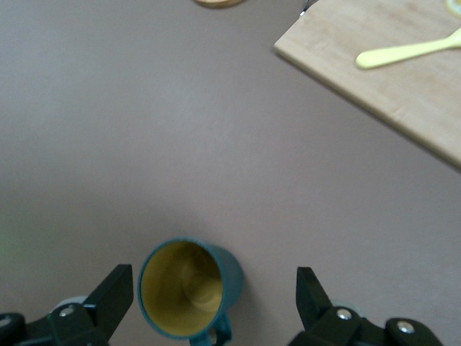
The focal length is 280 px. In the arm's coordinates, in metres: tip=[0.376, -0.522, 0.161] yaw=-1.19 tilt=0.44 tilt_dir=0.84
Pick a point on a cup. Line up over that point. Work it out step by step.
Cup: at (189, 287)
Where the gripper would land: (255, 272)
Gap right in the image: about -0.079 m
Gap up in the image: about -0.017 m
Image right, in the arm's axes = (cos(yaw), sin(yaw)) = (cos(-1.19), sin(-1.19)) = (0.372, -0.928)
Image up, in the arm's axes = (-sin(yaw), cos(yaw)) = (0.928, 0.372)
Move = gap right * image right + gap up * image up = -0.079 * (0.372, -0.928) + (-0.017) * (0.928, 0.372) = (-0.045, 0.067) m
New position = tip + move = (0.376, -0.522) + (-0.045, 0.067) = (0.331, -0.455) m
Length of the move = sqrt((-0.045)^2 + 0.067^2) = 0.081 m
Lined up already (within 0.02 m)? 0.081 >= 0.02, so no
